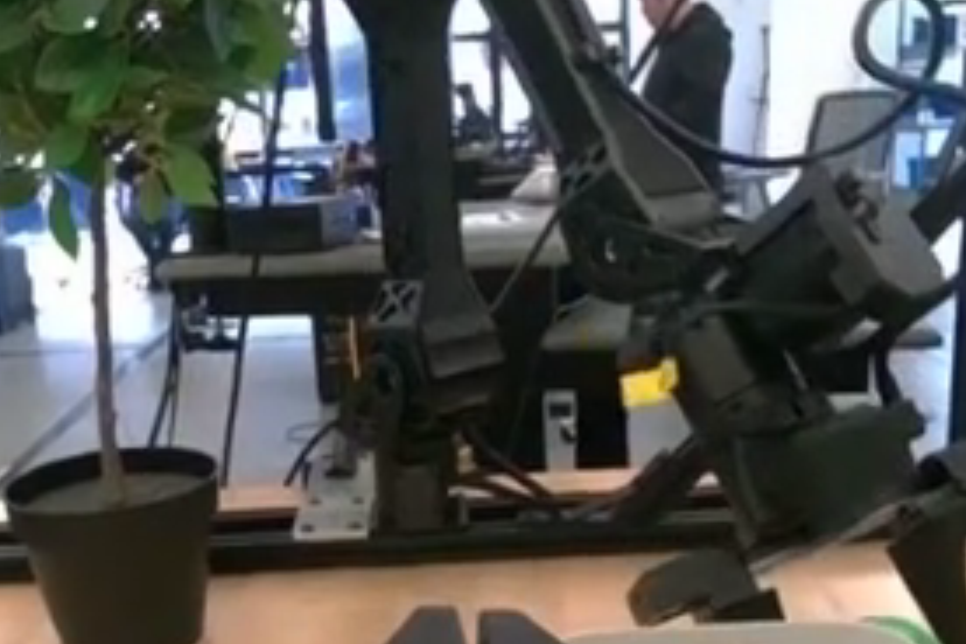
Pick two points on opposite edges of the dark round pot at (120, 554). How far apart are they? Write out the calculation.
Physical size ≈ 9.3 cm
Edges: (29, 558), (204, 558)
Size in the image = 204 - 29 = 175 px
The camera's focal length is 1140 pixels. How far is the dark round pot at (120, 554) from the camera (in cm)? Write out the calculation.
Depth = focal length · physical size / size in the image = 1140 · 9.3 / 175 = 60.6 cm
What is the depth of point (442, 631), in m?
0.102
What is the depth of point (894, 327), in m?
0.484
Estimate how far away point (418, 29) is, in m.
0.651
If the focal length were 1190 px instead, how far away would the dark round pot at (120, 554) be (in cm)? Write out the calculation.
Depth = focal length · physical size / size in the image = 1190 · 9.3 / 175 = 63.2 cm
